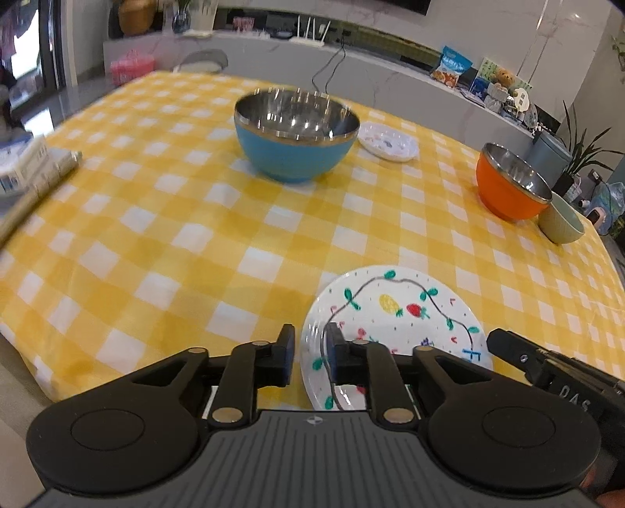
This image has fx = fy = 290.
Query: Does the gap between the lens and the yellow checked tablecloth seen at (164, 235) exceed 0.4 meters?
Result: No
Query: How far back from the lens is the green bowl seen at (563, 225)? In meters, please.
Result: Approximately 0.305 meters
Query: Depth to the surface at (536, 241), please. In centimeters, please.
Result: Approximately 33.0 centimeters
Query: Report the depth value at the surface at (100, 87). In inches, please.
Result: Approximately 51.0 inches
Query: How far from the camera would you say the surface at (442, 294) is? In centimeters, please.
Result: Approximately 21.0 centimeters
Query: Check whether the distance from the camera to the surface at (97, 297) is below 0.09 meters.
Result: No
